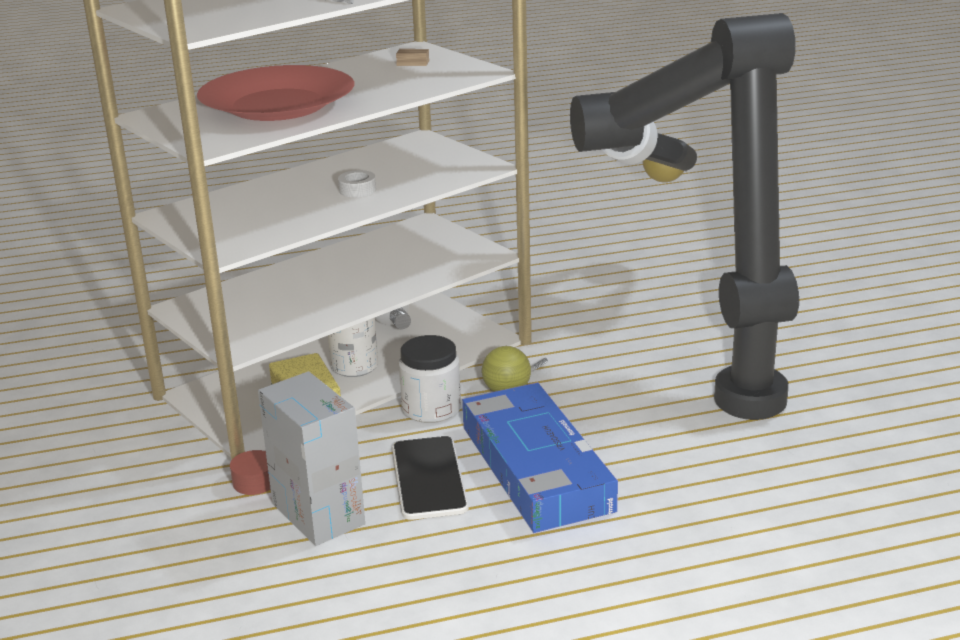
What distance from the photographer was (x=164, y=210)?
5.430 feet

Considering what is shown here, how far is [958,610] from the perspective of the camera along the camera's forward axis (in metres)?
1.336

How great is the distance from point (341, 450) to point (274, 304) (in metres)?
0.334

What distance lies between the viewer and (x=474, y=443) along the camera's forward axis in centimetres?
163.8

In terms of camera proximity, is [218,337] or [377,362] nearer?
[218,337]

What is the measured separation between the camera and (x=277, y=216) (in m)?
1.626

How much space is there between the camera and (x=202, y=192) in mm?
1436

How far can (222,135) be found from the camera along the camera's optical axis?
1507mm

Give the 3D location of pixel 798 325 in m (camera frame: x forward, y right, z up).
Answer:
(1.892, 0.467, -0.008)

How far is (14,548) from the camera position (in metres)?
1.481

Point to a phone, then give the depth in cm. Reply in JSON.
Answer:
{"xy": [429, 478], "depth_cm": 156.3}

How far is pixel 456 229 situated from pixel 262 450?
48.4cm

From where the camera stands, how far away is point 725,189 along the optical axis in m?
2.360

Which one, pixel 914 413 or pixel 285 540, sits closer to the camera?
pixel 285 540

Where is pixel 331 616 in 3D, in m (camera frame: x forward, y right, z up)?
(1.360, -0.157, -0.312)

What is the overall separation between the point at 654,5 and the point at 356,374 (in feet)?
6.861

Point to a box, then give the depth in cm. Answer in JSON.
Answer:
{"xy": [539, 457], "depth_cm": 152.9}

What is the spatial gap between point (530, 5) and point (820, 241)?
1.669 metres

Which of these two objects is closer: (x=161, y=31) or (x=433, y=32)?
(x=161, y=31)
